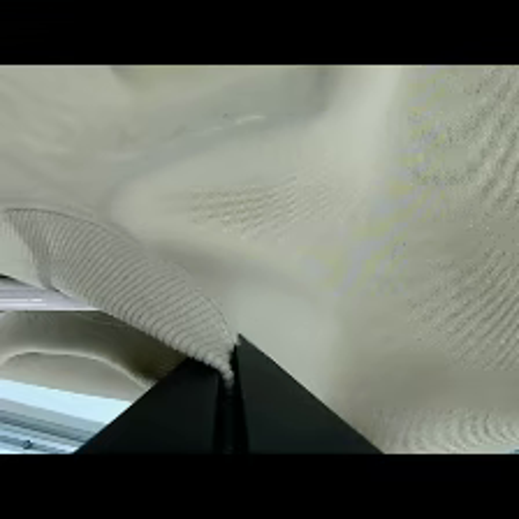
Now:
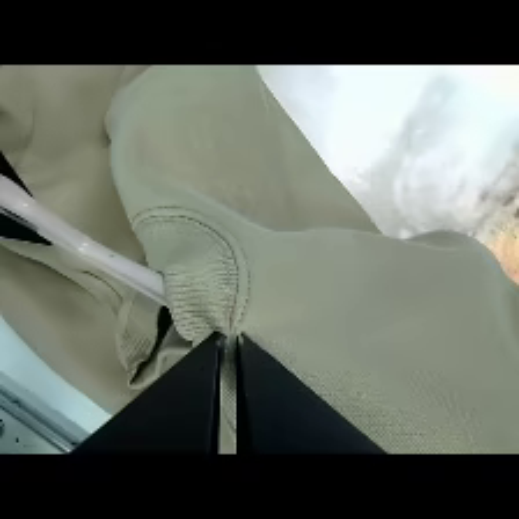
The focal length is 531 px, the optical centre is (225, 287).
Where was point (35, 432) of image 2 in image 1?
out of view
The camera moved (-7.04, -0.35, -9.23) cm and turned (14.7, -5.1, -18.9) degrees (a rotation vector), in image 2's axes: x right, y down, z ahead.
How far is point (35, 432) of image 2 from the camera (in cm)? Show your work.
Same point in image 1: out of view, so can't triangulate
Depth by eye ≈ 55.5 cm
